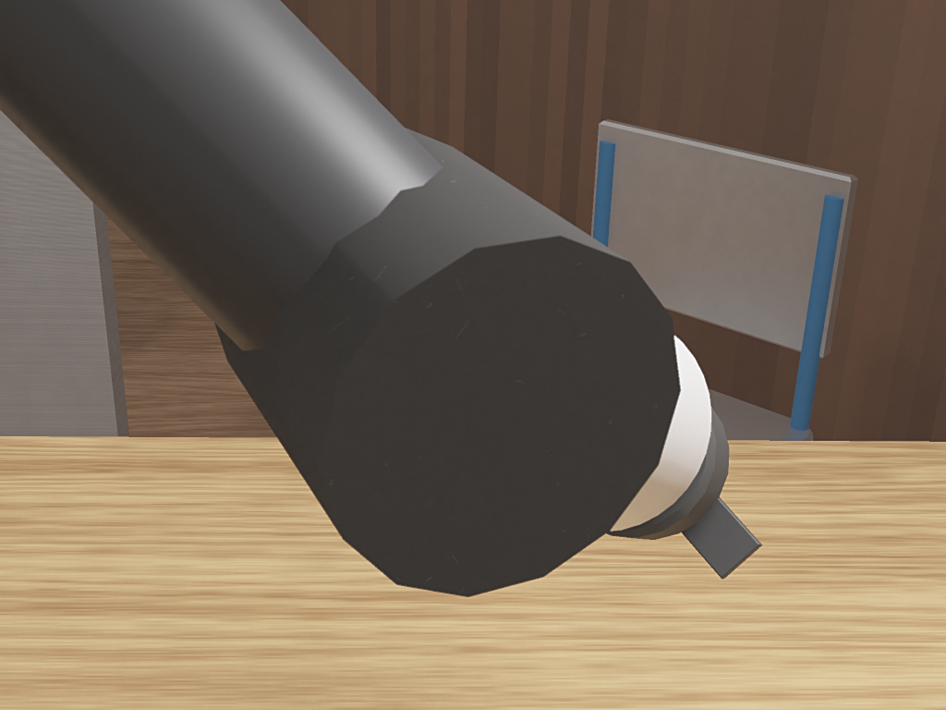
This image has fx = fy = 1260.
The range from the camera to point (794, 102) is 100.9 inches.
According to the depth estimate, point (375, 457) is 9.1 inches from the camera.
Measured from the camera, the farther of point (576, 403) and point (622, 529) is point (622, 529).
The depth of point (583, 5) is 111.1 inches.
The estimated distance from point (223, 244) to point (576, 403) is 3.0 inches.
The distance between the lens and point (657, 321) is 9.7 inches.
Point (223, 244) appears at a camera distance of 9.7 inches.
